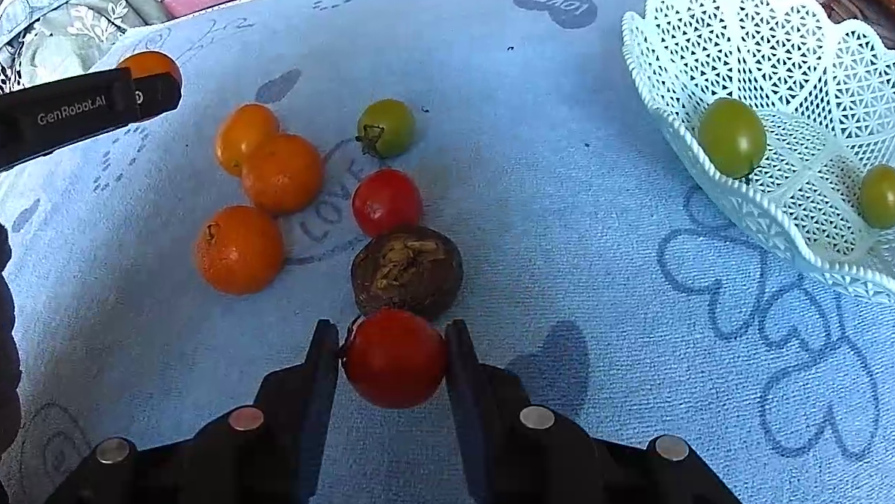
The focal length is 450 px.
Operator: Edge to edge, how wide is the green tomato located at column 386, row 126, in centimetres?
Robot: 3cm.
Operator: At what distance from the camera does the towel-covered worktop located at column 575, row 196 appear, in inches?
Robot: 7in.
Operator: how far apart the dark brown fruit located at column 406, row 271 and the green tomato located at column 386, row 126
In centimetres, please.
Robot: 8cm.
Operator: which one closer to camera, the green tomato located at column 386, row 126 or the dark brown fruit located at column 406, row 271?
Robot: The dark brown fruit.
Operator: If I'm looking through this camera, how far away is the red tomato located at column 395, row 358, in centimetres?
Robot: 11cm.
